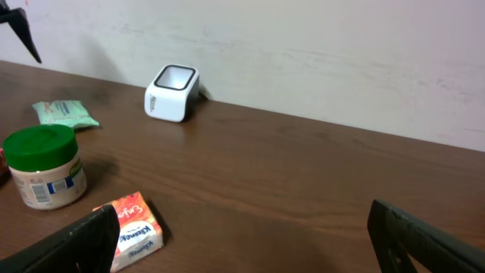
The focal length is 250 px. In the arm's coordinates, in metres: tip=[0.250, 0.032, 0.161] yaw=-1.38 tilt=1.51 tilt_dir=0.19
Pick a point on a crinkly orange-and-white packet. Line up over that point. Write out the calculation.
Crinkly orange-and-white packet: pixel (140, 241)
Going straight down, the gripper lands: below the picture
Error right in the picture ≈ -0.084 m
Error up in the picture ≈ 0.092 m
Picture right, in the arm's axes = (cos(yaw), sin(yaw)) = (cos(-1.38), sin(-1.38)) = (0.190, -0.982)
Picture up, in the arm's axes = (-sin(yaw), cos(yaw)) = (0.982, 0.190)
Move = error right × picture right + error up × picture up = -0.084 × (0.190, -0.982) + 0.092 × (0.982, 0.190) = (0.074, 0.100) m
Target = tip + move = (0.250, 0.032) + (0.074, 0.100) = (0.324, 0.132) m
Length of the move = √(0.074² + 0.100²) = 0.124 m
Already lined up (within 0.02 m)? 0.124 ≥ 0.02, so no
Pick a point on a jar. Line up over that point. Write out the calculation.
Jar: pixel (44, 164)
Going straight down, the gripper lands: below the picture
Error right in the picture ≈ -0.198 m
Error up in the picture ≈ 0.141 m
Picture right, in the arm's axes = (cos(yaw), sin(yaw)) = (cos(-1.38), sin(-1.38)) = (0.190, -0.982)
Picture up, in the arm's axes = (-sin(yaw), cos(yaw)) = (0.982, 0.190)
Move = error right × picture right + error up × picture up = -0.198 × (0.190, -0.982) + 0.141 × (0.982, 0.190) = (0.101, 0.221) m
Target = tip + move = (0.250, 0.032) + (0.101, 0.221) = (0.351, 0.253) m
Length of the move = √(0.101² + 0.221²) = 0.243 m
Already lined up (within 0.02 m)? 0.243 ≥ 0.02, so no
